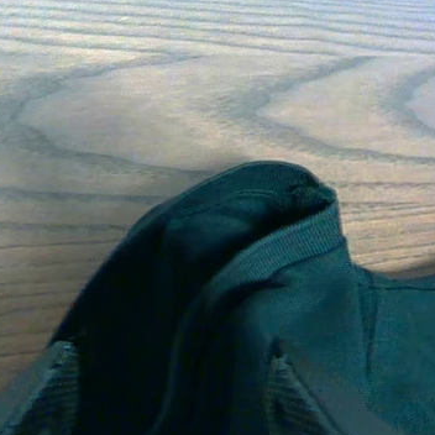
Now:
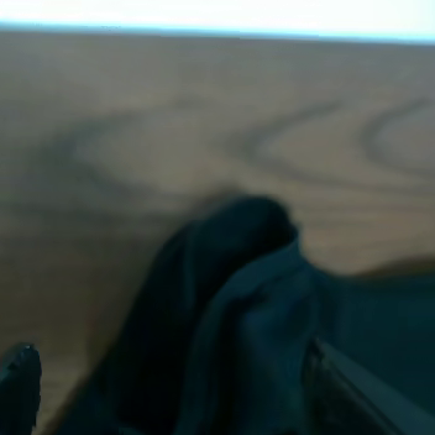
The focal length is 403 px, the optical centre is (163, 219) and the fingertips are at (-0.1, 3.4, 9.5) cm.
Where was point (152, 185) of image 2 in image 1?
[125, 156]
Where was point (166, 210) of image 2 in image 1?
[142, 186]
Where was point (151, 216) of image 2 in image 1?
[127, 193]
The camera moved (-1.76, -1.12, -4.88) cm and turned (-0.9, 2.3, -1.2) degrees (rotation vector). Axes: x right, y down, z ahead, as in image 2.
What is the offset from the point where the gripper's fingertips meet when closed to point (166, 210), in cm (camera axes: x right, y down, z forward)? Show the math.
Match in image 1: (142, 186)
Lens distortion: small
With the camera's turn undone = (142, 186) rotated by (0.9, -2.3, 1.2) degrees = (126, 179)
Disparity in x = 126 - 166 = -40 px
Pixels from centre = 126 - 163 = -37 px
Depth = (focal length · move right - pixels from centre · move ahead) / disparity = (403 · (-1.76) - (-37) · (-4.88)) / (-40) = (-709.28 - 180.56) / (-40) = -889.84 / (-40) = 22.2 cm
Right of the camera = (x - centre x) · depth / focal length = (166 - 163) · 22.2 / 403 = 0.2 cm
Down from the camera = (y - centre y) · depth / focal length = (210 - 219) · 22.2 / 403 = -0.5 cm
From the fingertips = (right, down, depth) - fingertips = (0.2, -0.5, 22.2) - (-0.1, 3.4, 9.5) = (0.3, -3.9, 12.7) cm
Between the fingers? no
